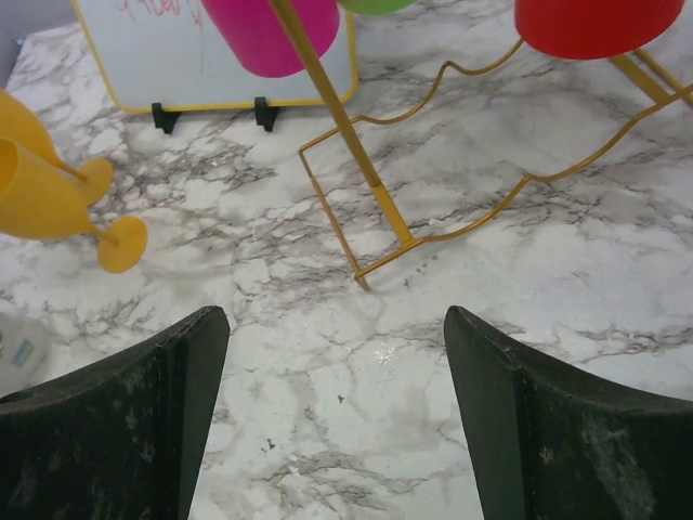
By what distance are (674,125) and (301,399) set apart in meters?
0.419

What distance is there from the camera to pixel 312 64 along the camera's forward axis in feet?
0.844

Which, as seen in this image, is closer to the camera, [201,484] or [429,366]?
[429,366]

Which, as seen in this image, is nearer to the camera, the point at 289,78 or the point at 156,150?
the point at 289,78

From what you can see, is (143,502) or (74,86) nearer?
(143,502)

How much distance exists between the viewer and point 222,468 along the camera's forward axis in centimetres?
39.9

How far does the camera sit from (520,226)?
1.269ft

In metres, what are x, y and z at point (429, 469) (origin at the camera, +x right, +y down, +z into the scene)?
(0.065, 0.170, 0.347)

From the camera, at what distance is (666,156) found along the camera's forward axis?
14.50 inches

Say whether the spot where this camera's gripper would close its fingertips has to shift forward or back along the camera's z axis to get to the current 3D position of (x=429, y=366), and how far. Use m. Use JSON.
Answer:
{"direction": "forward", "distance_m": 0.223}

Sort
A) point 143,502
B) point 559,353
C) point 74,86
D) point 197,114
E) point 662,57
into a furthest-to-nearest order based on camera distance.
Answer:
1. point 74,86
2. point 197,114
3. point 662,57
4. point 559,353
5. point 143,502

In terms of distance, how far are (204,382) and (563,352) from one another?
0.311 meters

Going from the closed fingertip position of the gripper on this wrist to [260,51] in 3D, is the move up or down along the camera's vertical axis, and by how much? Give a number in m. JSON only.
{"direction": "up", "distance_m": 0.160}

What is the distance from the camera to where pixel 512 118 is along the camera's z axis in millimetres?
423

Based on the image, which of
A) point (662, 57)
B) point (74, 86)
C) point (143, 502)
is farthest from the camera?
point (74, 86)

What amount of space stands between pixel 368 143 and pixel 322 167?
0.188ft

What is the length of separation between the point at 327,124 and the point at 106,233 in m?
0.292

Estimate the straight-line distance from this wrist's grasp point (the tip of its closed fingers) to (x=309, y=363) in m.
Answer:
0.270

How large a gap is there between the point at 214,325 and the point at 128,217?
0.469m

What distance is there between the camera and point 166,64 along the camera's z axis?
0.505 m

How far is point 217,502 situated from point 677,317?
42.5cm

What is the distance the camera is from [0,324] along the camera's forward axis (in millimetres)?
474

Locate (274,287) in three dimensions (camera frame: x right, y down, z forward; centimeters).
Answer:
(-7.8, 2.5, 44.2)

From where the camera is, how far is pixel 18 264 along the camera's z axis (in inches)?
22.42

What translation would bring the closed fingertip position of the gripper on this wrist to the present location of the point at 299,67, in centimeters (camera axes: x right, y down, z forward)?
(-2.9, -15.4, 14.2)

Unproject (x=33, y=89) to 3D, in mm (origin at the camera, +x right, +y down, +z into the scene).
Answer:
(-524, -287, 693)

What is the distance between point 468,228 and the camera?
1.283ft
